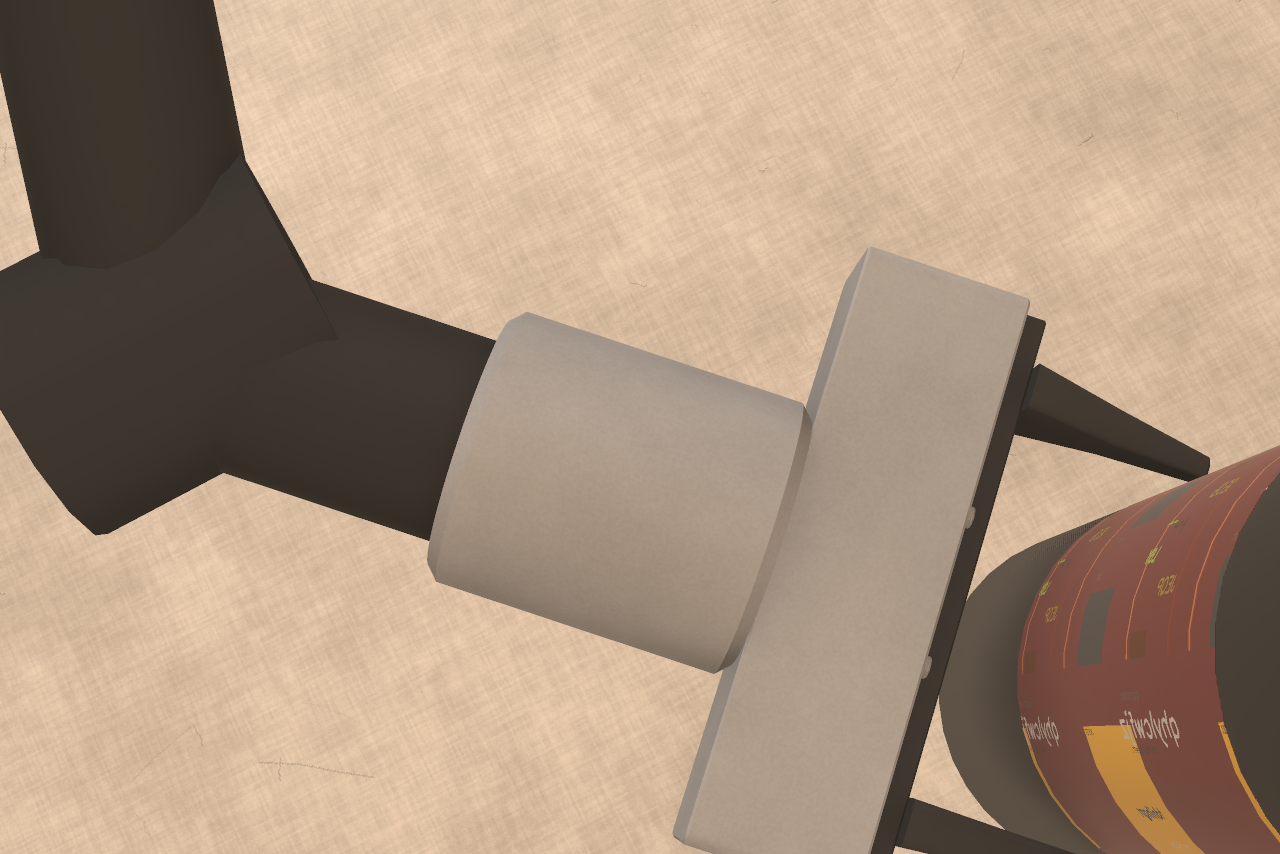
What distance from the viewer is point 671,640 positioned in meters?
0.370

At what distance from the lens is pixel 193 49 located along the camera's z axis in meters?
0.368

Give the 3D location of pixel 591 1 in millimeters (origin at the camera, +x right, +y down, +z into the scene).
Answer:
(-21, -180, 740)

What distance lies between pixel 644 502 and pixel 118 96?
13.6 cm

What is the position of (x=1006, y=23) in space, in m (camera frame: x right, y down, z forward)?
(0.155, -0.170, 0.737)

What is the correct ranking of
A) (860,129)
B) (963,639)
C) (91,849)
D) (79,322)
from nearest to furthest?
(79,322)
(963,639)
(91,849)
(860,129)

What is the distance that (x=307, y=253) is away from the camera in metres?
0.716

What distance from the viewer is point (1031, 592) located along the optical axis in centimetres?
39.6

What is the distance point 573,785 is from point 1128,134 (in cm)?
35.0

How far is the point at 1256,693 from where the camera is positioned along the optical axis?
0.258 metres

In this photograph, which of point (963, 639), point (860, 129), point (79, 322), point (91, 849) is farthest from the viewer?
point (860, 129)

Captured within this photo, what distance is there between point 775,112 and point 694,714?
9.88 inches

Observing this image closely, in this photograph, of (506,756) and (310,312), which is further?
(506,756)

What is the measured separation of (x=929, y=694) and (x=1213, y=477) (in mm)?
82

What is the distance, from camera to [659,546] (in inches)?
14.09

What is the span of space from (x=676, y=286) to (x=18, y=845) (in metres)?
0.335

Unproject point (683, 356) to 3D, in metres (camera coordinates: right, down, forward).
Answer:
(0.018, -0.028, 0.705)

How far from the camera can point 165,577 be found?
686mm

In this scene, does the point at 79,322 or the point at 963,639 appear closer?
the point at 79,322

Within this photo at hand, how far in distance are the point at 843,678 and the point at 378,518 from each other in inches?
4.17

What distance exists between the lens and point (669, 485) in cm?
35.8

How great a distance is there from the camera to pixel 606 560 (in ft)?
1.181
